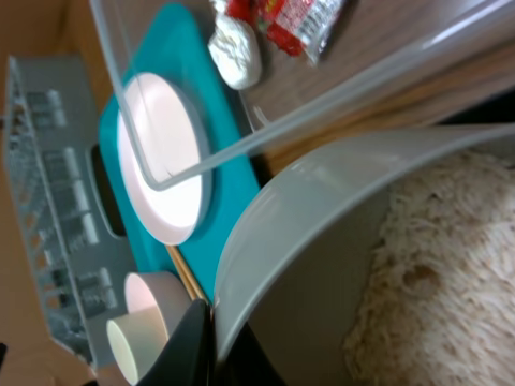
1. Is the white plate at pixel (171, 208) left or right of the robot hand? Answer in a sentence.
I'd say left.
2. Is the teal tray at pixel (174, 57) left or right of the robot hand? Answer in a sentence.
I'd say left.
3. What is the remaining forward travel for the fingers to reach the teal tray at pixel (174, 57)? Tell me briefly.
Roughly 11.6 in.
4. How far is the teal tray at pixel (174, 57) from the tool's pointing line, up or down, in the wrist camera image? Answer in a sentence.
Jog 1.9 in up.
5. Along the gripper's forward direction, how far do the fingertips have left to the white plate at pixel (171, 208)? Tell me briefly.
Roughly 11.2 in.
